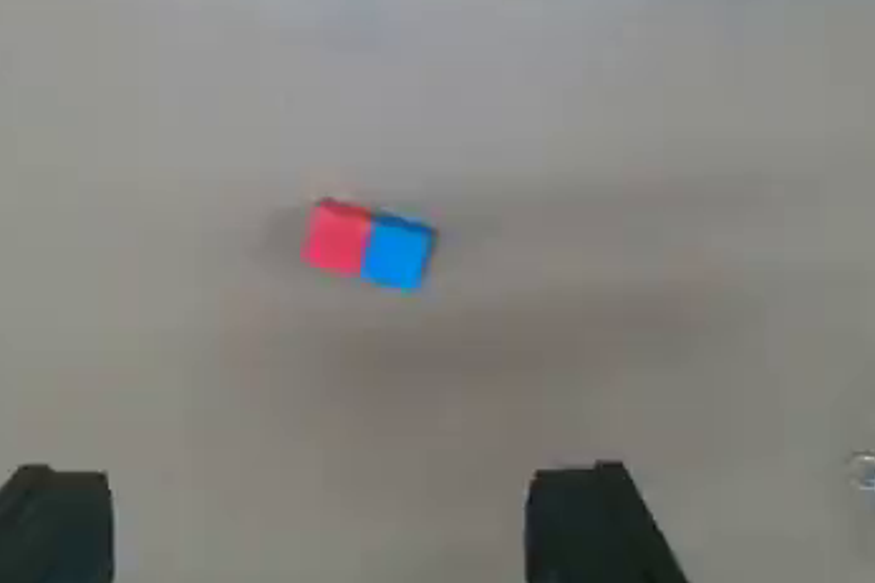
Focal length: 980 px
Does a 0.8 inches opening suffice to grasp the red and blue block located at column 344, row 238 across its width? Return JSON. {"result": false}
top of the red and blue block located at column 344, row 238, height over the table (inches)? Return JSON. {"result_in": 1.5}
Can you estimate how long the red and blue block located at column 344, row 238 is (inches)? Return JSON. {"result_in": 2.8}
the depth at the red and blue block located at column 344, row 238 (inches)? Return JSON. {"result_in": 22.7}
